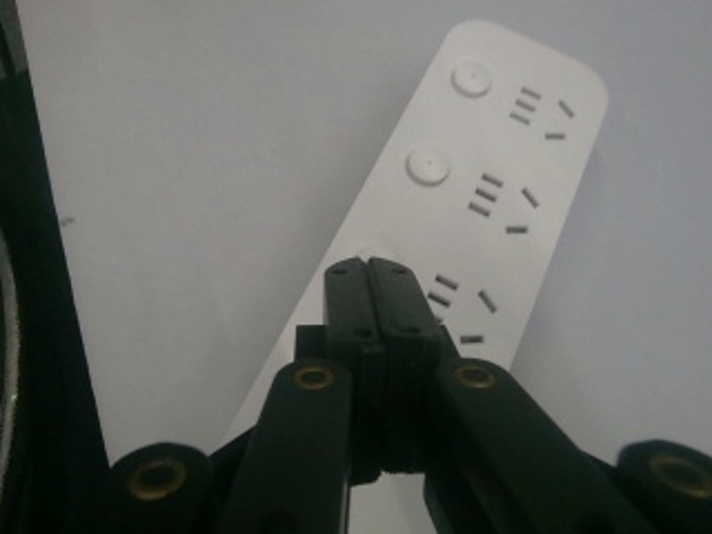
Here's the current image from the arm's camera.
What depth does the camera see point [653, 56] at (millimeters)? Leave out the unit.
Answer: 252
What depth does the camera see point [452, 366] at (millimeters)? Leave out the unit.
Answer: 76
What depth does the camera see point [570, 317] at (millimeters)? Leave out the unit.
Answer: 198
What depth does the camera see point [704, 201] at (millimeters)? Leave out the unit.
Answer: 227
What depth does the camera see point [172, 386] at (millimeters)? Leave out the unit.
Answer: 164
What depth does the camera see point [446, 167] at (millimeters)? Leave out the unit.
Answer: 171
